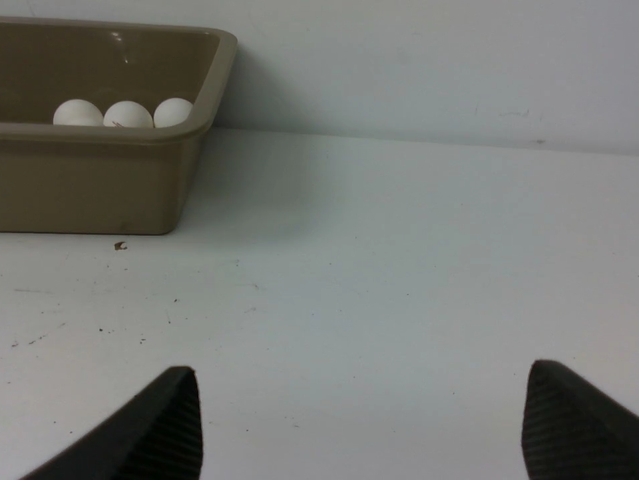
Measured from the camera, pixel 566,235 is 18 inches away.
Relative to the camera, pixel 273,203 sits at a depth of 19 inches.
Of pixel 45,223 and pixel 406,72, the one sitting further away is pixel 406,72.
In this image, the depth of pixel 346,426 is roughly 12 inches.
Pixel 142,62 has a depth from the camera of 21 inches.
